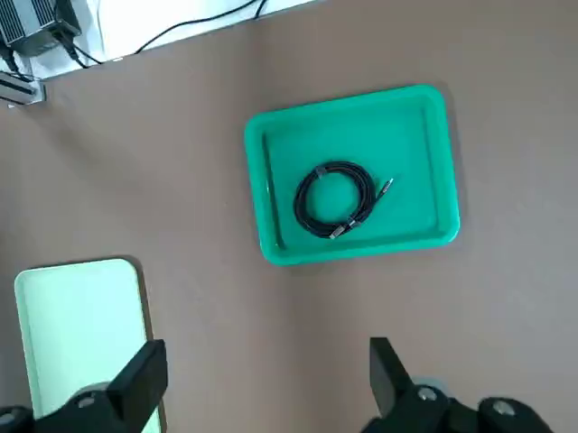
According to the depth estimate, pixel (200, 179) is 65 cm from the camera.
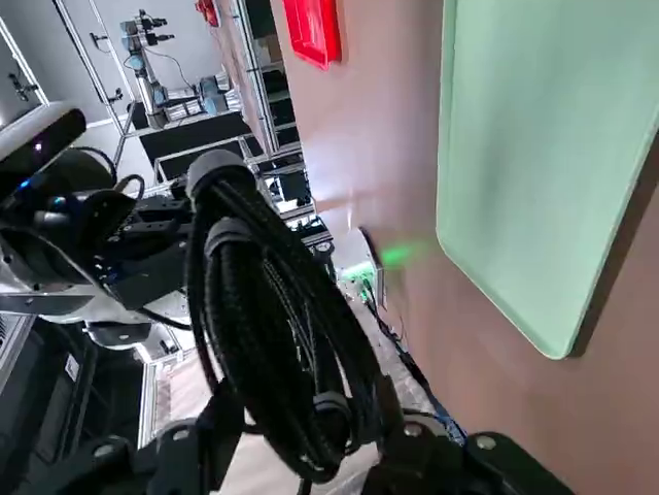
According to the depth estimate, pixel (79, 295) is 31 cm from the camera.
